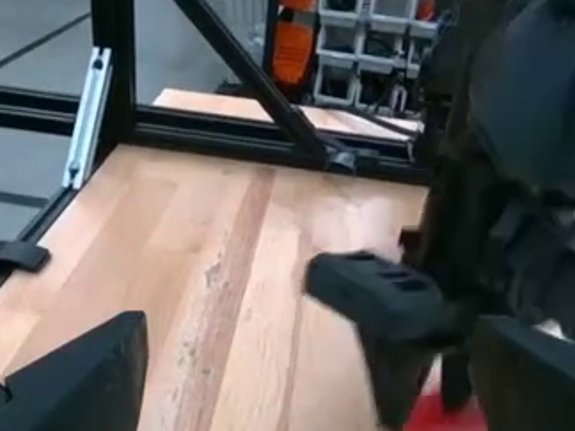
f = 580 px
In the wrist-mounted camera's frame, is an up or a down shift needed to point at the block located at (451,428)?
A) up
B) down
B)
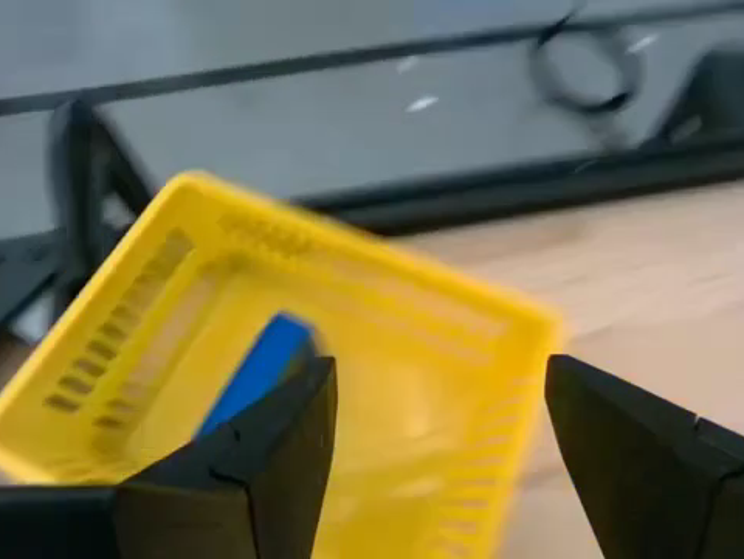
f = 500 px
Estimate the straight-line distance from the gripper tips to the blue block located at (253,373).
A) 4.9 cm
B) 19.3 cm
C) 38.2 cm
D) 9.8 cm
D)
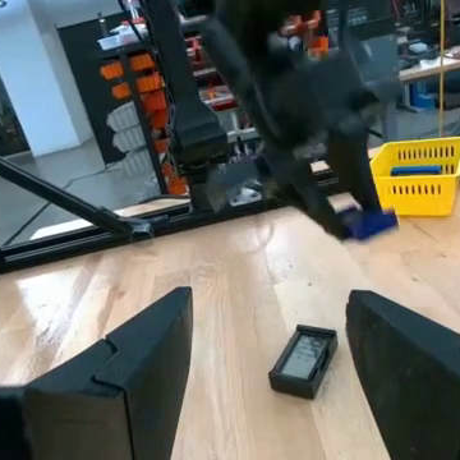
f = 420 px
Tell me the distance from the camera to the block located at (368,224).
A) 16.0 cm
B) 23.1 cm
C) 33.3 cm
C)
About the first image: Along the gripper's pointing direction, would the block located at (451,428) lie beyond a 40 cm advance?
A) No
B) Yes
A)
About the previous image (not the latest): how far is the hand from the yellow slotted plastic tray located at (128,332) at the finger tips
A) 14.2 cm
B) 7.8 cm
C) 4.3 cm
A)
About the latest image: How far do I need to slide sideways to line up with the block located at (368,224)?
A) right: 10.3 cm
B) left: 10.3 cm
A)
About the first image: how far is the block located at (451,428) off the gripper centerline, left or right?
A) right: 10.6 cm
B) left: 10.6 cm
A)
